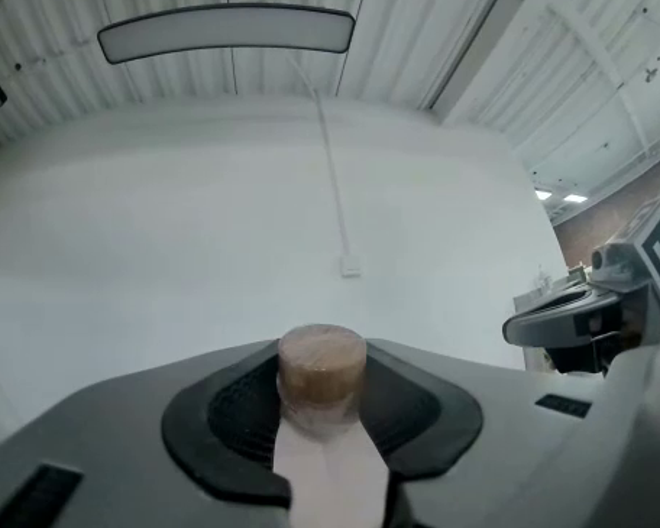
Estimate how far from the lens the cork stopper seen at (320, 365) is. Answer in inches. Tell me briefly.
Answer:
Somewhere near 3.3 in.
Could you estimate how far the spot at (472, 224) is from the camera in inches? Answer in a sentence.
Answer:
The depth is 48.6 in.
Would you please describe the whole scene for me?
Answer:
The camera looks over a grey and black gripper holding a brownish, cork-like cylinder with a pale piece below it. Behind it is a plain white wall under a white corrugated ceiling with a long panel hanging near the top. On the right there is some grey and black equipment, with a brownish wall and lit ceiling lights further back.
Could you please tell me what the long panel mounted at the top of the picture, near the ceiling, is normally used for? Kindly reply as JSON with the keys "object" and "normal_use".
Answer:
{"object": "ceiling light fixture", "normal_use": "lighting up a room"}
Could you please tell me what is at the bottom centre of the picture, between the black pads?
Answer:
It is a brownish, cork-like cylinder with a pale, whitish piece below it.
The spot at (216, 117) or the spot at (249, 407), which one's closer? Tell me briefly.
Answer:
Closer: the spot at (249, 407)
